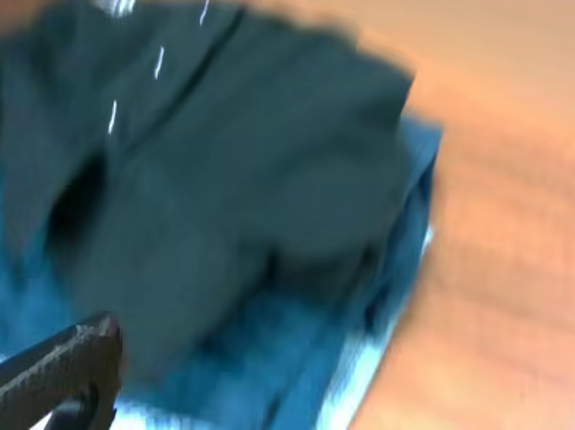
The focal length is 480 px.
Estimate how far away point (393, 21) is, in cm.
50.1
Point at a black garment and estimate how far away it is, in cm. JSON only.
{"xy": [186, 130], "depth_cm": 25.4}
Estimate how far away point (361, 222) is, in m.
0.261
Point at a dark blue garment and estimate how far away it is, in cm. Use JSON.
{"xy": [250, 381], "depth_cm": 22.8}
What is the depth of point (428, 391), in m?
0.341
